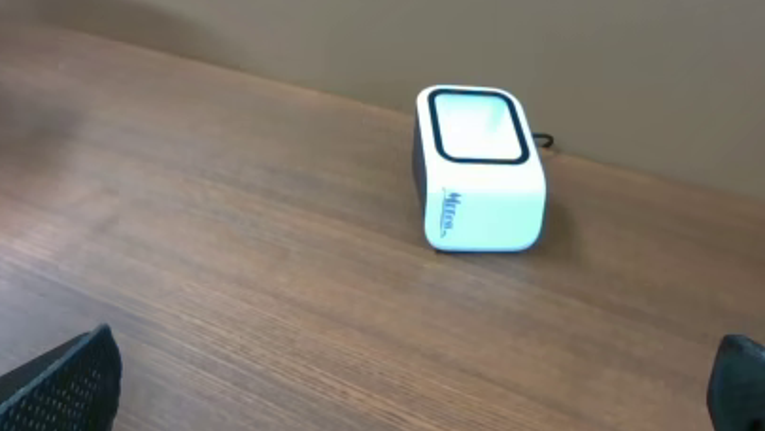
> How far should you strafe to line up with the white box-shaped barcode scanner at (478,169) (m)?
right: 0.044 m
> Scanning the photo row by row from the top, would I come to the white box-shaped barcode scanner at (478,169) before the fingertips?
yes
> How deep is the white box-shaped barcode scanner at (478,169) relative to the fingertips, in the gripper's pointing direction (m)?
0.326 m
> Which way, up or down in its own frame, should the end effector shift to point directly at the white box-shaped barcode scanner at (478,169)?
down
